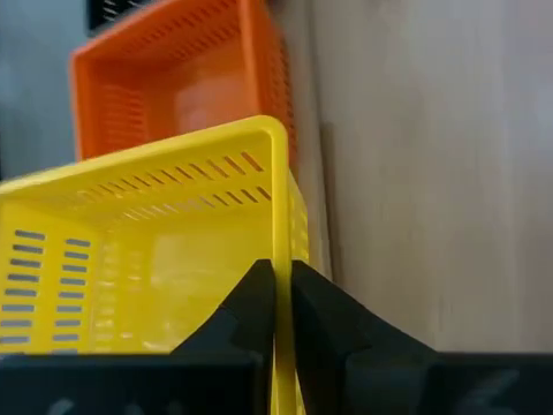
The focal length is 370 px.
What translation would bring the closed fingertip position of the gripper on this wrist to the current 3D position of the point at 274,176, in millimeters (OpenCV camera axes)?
(-2, -29, 2)

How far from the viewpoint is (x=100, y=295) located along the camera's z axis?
19.3cm

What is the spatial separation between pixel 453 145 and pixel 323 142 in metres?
0.098

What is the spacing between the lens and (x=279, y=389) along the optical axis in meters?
0.093

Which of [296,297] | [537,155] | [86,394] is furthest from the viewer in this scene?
[537,155]

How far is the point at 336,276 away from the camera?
31.3 cm

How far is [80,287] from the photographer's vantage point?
188 mm

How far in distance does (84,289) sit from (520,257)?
269 millimetres

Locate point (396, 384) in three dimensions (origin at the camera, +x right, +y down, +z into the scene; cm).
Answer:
(1.4, 2.0, 4.3)

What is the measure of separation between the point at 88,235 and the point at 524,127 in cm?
27.7

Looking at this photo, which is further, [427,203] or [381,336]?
[427,203]

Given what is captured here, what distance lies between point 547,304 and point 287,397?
0.754 ft

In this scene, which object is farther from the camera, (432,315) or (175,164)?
(432,315)

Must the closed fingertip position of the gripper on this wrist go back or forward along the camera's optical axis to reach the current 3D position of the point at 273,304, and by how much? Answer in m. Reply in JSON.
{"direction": "back", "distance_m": 0.031}

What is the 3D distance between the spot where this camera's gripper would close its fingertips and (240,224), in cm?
6.9

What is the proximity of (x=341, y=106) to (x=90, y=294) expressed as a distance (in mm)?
234

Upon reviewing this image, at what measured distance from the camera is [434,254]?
0.914ft

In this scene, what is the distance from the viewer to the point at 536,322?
0.250 m

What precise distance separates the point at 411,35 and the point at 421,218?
13.8cm

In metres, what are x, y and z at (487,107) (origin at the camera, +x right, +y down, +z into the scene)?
(0.143, -0.068, 0.265)

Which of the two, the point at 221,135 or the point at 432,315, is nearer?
the point at 221,135

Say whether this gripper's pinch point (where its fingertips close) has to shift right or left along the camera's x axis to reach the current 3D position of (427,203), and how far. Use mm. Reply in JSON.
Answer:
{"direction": "right", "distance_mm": 109}

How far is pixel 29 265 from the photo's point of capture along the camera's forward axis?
169mm

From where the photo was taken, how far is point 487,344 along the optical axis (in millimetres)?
262

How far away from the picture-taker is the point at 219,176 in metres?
0.149

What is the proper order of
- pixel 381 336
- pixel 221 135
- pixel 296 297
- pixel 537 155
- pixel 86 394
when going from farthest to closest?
pixel 537 155 > pixel 221 135 > pixel 296 297 > pixel 381 336 > pixel 86 394

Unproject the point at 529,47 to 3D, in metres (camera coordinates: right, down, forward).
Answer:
(0.163, -0.103, 0.254)
